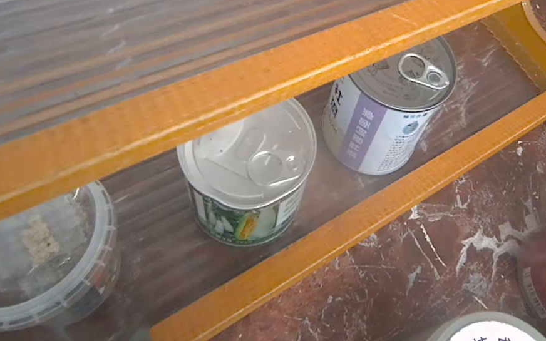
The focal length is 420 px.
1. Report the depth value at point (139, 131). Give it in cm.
15.0 centimeters
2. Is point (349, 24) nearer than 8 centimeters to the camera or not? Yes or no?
no
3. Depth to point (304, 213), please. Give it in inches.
12.2 inches
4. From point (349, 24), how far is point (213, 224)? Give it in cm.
13.9 centimeters
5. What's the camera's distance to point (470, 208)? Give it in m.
0.319 meters
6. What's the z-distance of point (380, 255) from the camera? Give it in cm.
30.1 centimeters
